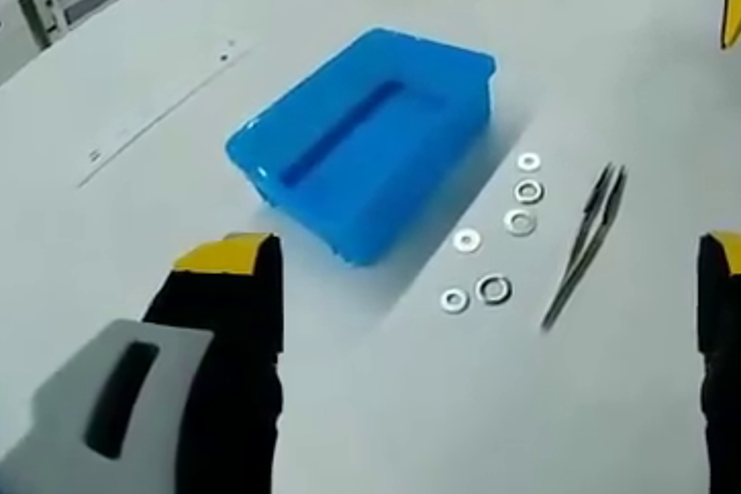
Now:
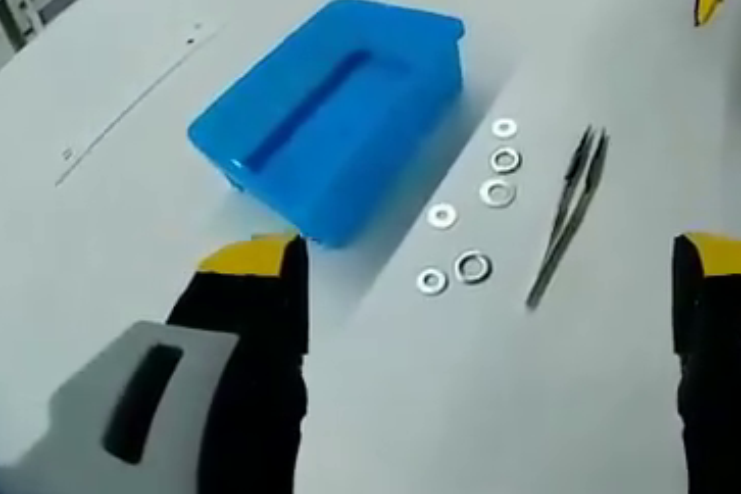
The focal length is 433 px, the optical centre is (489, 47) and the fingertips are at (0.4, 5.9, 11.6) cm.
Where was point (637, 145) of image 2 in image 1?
[655, 181]
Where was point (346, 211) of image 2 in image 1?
[376, 232]
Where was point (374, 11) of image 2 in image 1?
[409, 44]
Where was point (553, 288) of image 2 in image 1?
[568, 310]
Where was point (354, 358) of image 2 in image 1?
[373, 370]
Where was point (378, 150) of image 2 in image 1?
[411, 176]
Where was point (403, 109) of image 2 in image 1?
[433, 139]
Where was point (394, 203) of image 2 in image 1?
[422, 227]
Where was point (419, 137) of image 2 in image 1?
[447, 167]
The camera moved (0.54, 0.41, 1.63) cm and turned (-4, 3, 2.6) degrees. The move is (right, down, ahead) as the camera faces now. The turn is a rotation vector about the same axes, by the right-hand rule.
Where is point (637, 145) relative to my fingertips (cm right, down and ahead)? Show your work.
Match in image 1: (655, 181)
Lens distortion: too large to triangulate
Estimated depth ~ 25.5 cm
Right of the camera ~ 9.3 cm
Down from the camera ~ 6.2 cm
Offset = (right, down, depth) - fingertips = (9.3, 6.2, 25.5) - (0.4, 5.9, 11.6) = (8.9, 0.3, 13.9) cm
Would the fingertips close on that exact spot? no
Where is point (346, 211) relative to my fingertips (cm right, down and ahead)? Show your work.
Match in image 1: (376, 232)
Lens distortion: too large to triangulate
Estimated depth ~ 21.0 cm
Right of the camera ~ -7.7 cm
Down from the camera ~ 8.8 cm
Offset = (right, down, depth) - fingertips = (-7.7, 8.8, 21.0) - (0.4, 5.9, 11.6) = (-8.1, 2.9, 9.4) cm
Would the fingertips close on that exact spot? no
